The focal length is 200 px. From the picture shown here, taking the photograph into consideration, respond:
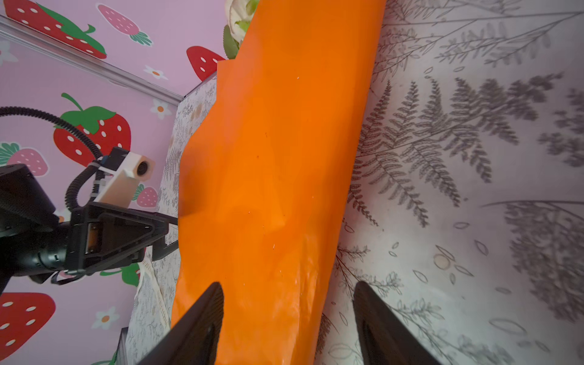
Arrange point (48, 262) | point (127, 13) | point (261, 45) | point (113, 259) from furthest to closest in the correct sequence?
point (127, 13), point (48, 262), point (113, 259), point (261, 45)

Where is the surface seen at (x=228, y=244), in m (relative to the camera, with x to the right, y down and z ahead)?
(-0.056, 0.059, 0.192)

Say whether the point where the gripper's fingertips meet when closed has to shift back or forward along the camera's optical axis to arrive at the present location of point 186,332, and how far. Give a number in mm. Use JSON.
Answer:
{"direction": "back", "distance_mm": 29}

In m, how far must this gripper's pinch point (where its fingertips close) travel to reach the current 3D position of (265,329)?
0.068

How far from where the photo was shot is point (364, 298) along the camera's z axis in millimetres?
82

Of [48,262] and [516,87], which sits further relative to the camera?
[48,262]

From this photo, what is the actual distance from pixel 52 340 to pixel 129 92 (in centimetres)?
68.5

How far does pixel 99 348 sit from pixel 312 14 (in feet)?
3.170

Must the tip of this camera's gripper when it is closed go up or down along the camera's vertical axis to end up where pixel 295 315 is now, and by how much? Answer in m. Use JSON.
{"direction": "down", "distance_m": 0.030}

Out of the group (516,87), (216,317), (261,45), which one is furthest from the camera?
(261,45)

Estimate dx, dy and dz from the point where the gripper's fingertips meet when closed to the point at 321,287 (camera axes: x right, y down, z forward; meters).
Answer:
(0.021, 0.014, 0.034)

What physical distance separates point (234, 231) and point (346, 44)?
0.165 meters

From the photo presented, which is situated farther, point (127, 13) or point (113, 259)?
point (127, 13)

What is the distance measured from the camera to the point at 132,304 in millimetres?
671

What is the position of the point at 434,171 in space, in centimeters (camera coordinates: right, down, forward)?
(8.9, -0.3, 12.6)

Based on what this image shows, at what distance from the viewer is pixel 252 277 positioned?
0.519 feet

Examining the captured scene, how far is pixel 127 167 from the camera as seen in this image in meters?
0.267

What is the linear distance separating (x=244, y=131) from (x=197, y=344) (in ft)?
0.509

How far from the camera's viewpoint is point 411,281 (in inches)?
4.84

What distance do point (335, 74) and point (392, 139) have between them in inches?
2.31

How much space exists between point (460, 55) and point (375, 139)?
6.6 cm

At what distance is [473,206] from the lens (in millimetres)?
109

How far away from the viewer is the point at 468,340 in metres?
0.101

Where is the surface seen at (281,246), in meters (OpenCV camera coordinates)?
(-0.005, 0.046, 0.145)

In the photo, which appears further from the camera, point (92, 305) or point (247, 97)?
point (92, 305)

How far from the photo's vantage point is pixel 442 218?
118 mm

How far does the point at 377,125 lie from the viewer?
0.519 ft
